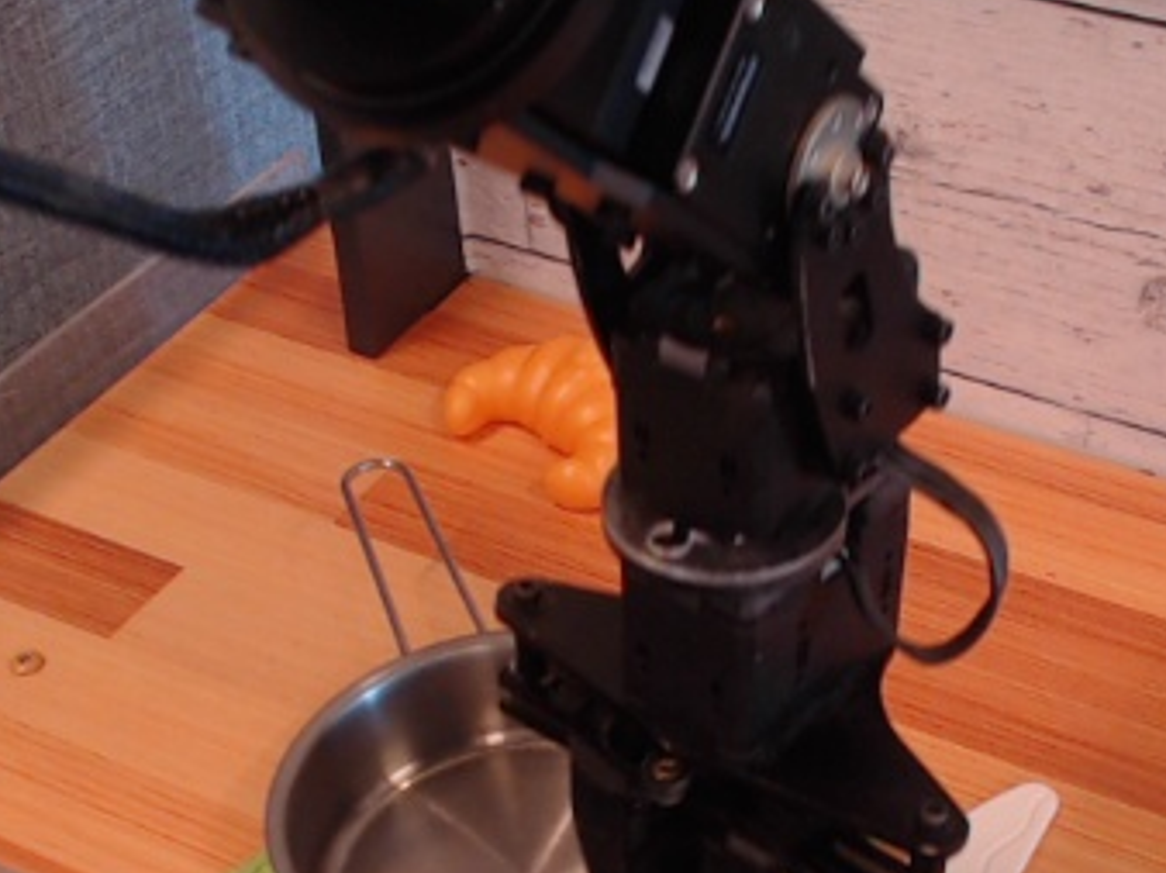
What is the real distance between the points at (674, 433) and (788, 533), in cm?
2.5
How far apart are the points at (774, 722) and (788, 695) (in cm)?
0.5
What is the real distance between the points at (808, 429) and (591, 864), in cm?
12.1
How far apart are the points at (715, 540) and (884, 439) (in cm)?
3.1
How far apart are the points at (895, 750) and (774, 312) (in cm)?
8.3
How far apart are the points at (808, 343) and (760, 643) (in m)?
0.06
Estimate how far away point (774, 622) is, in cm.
34.2
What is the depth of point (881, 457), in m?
0.33
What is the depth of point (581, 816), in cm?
39.3
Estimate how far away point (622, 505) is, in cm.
33.6
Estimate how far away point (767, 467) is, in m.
0.32
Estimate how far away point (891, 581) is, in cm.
37.0
